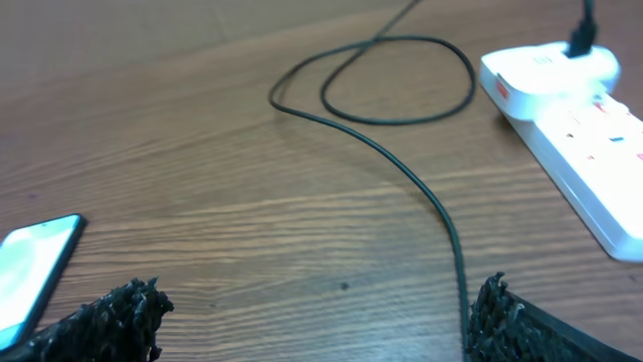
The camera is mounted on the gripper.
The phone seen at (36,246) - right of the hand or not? Nope.
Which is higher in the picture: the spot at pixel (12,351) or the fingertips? The fingertips.
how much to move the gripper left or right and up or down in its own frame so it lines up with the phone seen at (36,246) 244 millimetres left / 97 millimetres down.
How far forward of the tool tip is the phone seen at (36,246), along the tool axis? ~156 millimetres.
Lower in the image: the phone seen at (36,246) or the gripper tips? The gripper tips.
